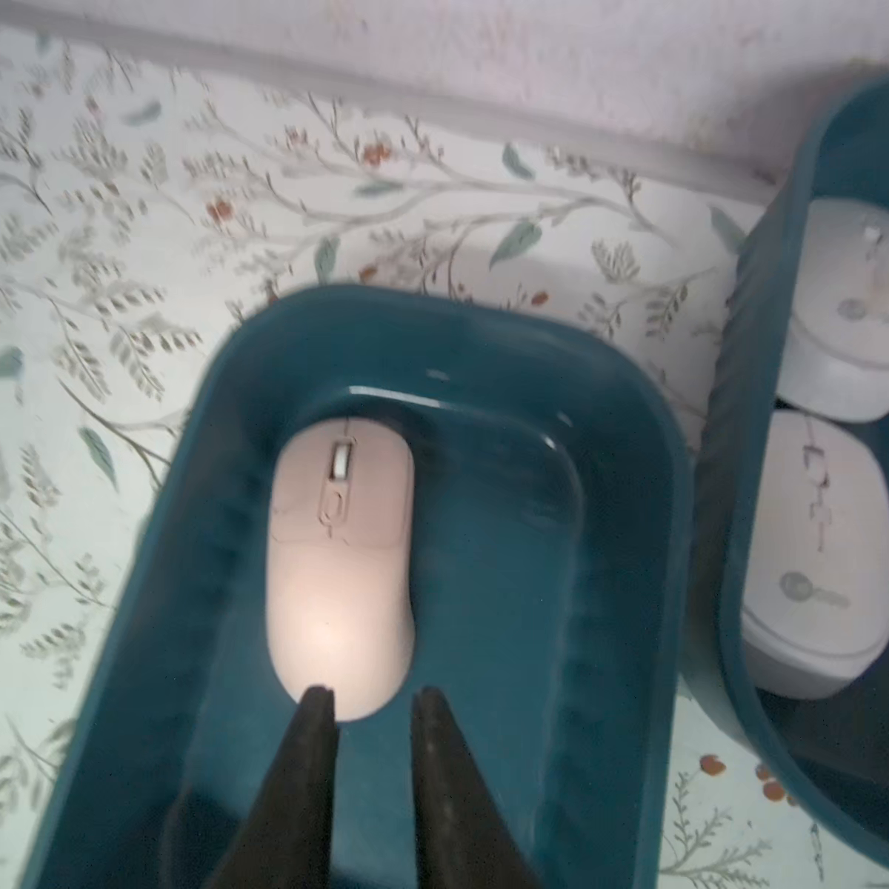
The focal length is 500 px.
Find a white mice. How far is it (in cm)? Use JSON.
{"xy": [341, 498], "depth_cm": 20.3}
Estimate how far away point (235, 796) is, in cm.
20.3
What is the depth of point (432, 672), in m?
0.210
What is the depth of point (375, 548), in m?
0.195
